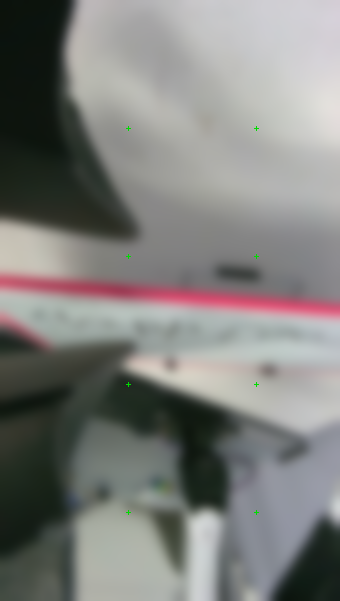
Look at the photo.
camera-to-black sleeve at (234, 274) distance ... 14.7 in
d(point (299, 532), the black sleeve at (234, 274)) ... 25.2 in
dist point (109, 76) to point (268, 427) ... 26.3 in
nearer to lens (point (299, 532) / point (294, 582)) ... point (294, 582)
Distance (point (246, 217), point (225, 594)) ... 32.9 in
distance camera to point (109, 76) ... 9.5 in
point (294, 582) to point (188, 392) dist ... 12.4 in
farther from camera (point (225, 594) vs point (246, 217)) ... point (225, 594)
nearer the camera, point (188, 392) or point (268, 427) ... point (188, 392)
